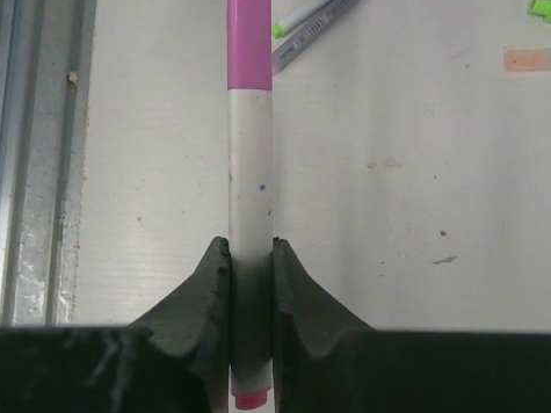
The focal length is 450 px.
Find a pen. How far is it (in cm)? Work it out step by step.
Pixel: (249, 169)
Opposite edges: (228, 191), (271, 191)
Span in pixels = 271 − 228 = 43 px
Real span ≈ 1.2 cm
Depth = focal length × real span ÷ span in pixels = 450 × 1.2 ÷ 43 = 12.6 cm
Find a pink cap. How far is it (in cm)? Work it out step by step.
Pixel: (248, 30)
Opposite edges: (227, 31), (270, 31)
Span in pixels = 270 − 227 = 43 px
Real span ≈ 1.2 cm
Depth = focal length × real span ÷ span in pixels = 450 × 1.2 ÷ 43 = 12.6 cm
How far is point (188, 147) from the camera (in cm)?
29.6
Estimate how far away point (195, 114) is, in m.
0.300
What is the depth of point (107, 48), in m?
0.312
